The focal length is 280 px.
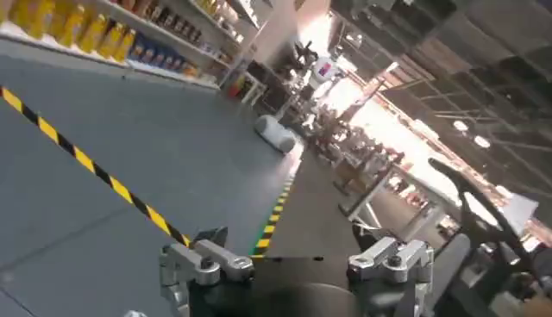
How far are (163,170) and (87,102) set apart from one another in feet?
1.652

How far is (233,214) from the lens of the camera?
1.435 m

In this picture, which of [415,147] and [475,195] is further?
[415,147]

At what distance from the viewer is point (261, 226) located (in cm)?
154.8

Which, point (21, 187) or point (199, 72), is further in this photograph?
point (199, 72)

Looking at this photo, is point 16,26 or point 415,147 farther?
point 415,147

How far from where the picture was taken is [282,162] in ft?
10.266

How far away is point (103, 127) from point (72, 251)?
731 millimetres

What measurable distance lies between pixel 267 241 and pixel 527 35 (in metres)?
4.168

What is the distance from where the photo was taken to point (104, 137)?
1219 millimetres

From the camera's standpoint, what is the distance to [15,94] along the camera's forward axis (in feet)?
3.474

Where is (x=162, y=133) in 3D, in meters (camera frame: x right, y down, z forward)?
(-0.678, -0.174, 1.645)

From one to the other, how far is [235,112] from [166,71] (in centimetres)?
118.5

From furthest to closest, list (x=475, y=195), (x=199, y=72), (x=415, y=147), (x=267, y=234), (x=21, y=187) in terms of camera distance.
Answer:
(x=415, y=147)
(x=199, y=72)
(x=267, y=234)
(x=21, y=187)
(x=475, y=195)

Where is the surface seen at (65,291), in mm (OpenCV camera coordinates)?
(-481, 292, 629)

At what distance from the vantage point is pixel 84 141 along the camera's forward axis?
1103mm

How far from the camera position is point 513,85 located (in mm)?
4339

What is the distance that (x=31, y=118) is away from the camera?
100.9cm

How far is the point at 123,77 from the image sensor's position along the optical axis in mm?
1942

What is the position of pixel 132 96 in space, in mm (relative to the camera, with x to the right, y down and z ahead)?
(-934, -427, 1789)

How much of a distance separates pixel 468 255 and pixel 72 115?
4.807ft

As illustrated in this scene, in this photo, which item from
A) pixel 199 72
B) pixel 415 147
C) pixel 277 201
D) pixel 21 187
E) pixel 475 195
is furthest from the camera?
pixel 415 147

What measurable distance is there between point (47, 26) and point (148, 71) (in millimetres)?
882
